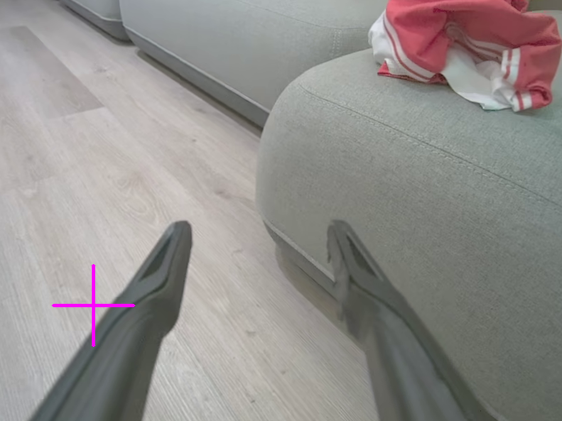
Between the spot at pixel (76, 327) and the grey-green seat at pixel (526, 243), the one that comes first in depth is the grey-green seat at pixel (526, 243).
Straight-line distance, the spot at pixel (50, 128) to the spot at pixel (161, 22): 51.5 cm.
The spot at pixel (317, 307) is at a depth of 59.0 cm.
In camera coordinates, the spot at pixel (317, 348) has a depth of 53.7 cm.
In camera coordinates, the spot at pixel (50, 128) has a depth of 94.0 cm.
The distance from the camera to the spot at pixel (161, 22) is 112.8 cm.
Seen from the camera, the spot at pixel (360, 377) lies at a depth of 51.0 cm.
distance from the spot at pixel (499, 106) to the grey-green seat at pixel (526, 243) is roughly 14.8 cm
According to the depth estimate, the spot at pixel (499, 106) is 35.6 cm from the camera.
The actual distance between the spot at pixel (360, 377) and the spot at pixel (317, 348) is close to 7.1 cm.
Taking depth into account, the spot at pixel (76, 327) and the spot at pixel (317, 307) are 37.8 cm apart.
